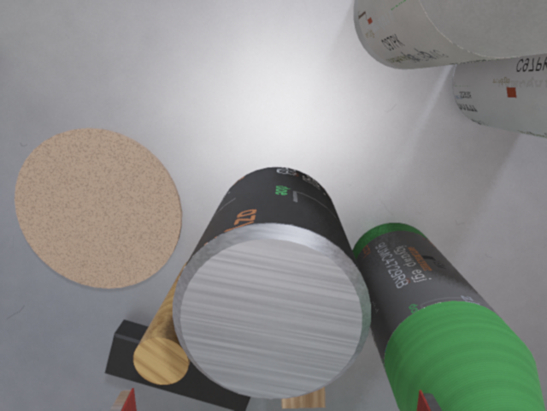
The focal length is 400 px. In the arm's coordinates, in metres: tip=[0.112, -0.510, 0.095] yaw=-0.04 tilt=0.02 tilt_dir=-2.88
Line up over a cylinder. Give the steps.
Cylinder: at (161, 347)
Where the gripper would land: (277, 349)
Offset right in the picture ≈ -0.051 m
Offset up in the picture ≈ -0.018 m
Picture right, in the arm's axes = (cos(yaw), sin(yaw)) = (cos(-0.04), sin(-0.04)) = (0.999, -0.040)
Picture up, in the arm's axes = (-sin(yaw), cos(yaw)) = (0.040, 0.999)
Move = offset right × picture right + offset up × picture up = -0.051 × (0.999, -0.040) + (-0.018) × (0.040, 0.999) = (-0.052, -0.016) m
Target = tip + move = (0.112, -0.510) + (-0.052, -0.016) = (0.060, -0.526) m
Distance to move = √((-0.052)² + (-0.016)²) = 0.054 m
Lined up before the move (within 0.02 m)? 0.054 ≥ 0.02, so no
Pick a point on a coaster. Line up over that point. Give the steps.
Coaster: at (98, 207)
Where the gripper would land: (277, 349)
Offset right in the picture ≈ -0.112 m
Offset up in the picture ≈ 0.022 m
Picture right, in the arm's axes = (cos(yaw), sin(yaw)) = (cos(-0.04), sin(-0.04)) = (0.999, -0.040)
Picture up, in the arm's axes = (-sin(yaw), cos(yaw)) = (0.040, 0.999)
Move = offset right × picture right + offset up × picture up = -0.112 × (0.999, -0.040) + 0.022 × (0.040, 0.999) = (-0.111, 0.026) m
Target = tip + move = (0.112, -0.510) + (-0.111, 0.026) = (0.001, -0.484) m
Distance to move = √((-0.111)² + 0.026²) = 0.114 m
Lined up before the move (within 0.02 m)? 0.114 ≥ 0.02, so no
